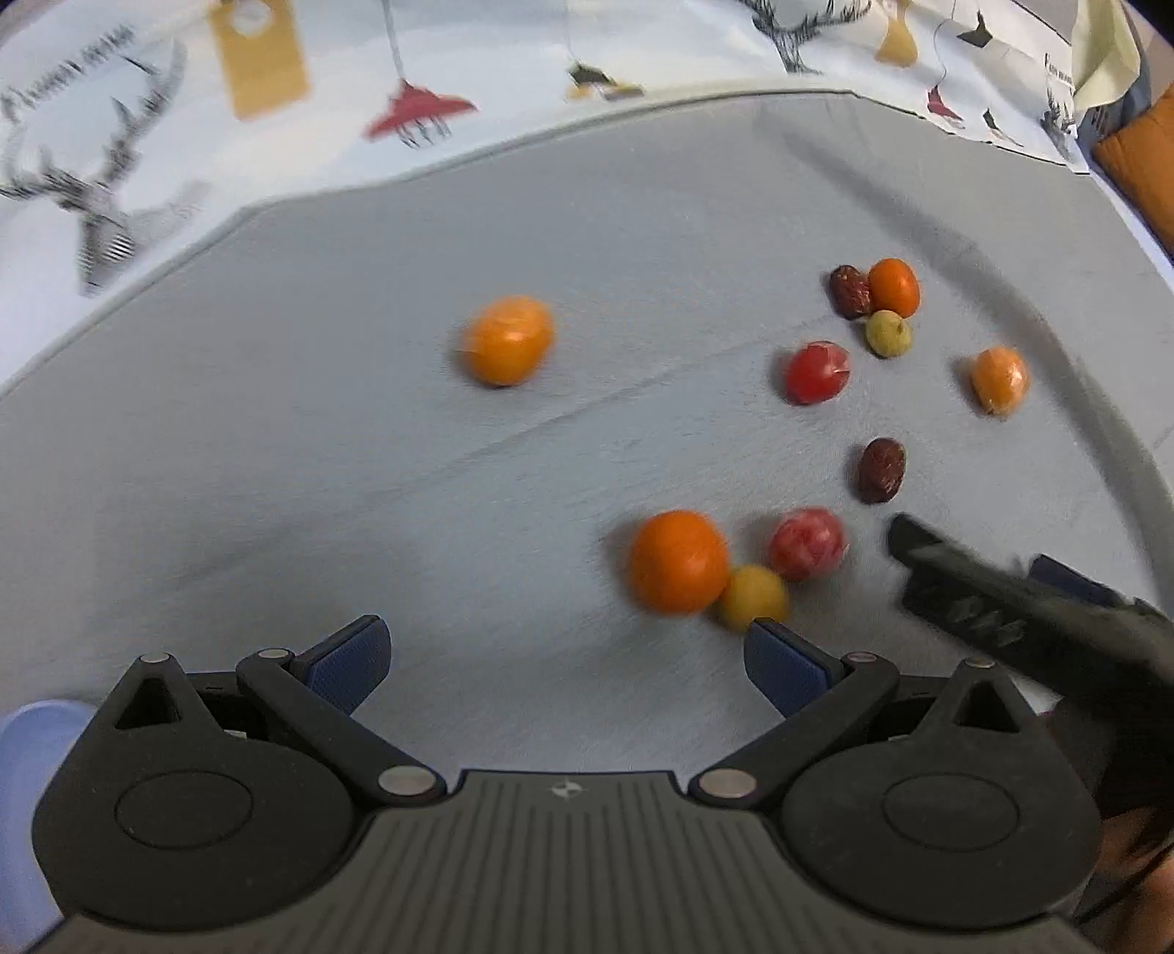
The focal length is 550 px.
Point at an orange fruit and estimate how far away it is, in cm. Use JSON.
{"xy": [679, 561], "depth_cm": 18.4}
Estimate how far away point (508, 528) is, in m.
0.210
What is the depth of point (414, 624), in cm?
19.3
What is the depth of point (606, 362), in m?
0.241
